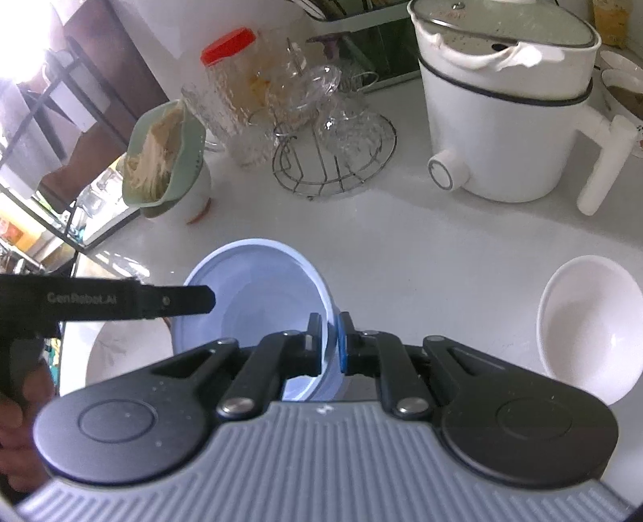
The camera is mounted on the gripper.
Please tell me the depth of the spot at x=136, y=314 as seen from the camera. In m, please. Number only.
0.118
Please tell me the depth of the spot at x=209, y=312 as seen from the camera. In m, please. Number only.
0.164
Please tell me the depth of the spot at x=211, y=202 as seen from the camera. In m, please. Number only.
0.407
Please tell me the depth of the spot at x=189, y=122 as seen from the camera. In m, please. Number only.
0.299
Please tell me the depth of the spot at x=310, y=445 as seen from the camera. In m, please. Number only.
0.045
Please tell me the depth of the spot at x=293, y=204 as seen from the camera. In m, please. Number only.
0.352
